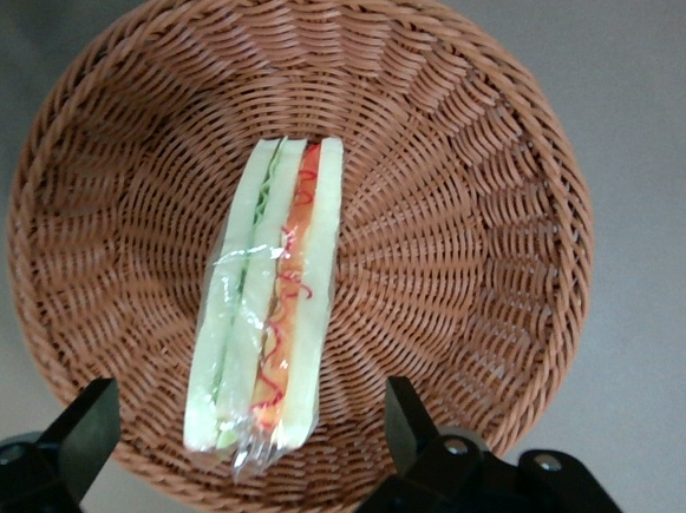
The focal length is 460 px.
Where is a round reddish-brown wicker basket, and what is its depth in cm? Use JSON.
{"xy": [464, 260], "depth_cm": 26.1}
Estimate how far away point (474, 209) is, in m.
0.26
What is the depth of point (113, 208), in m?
0.27
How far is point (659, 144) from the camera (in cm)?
25.9
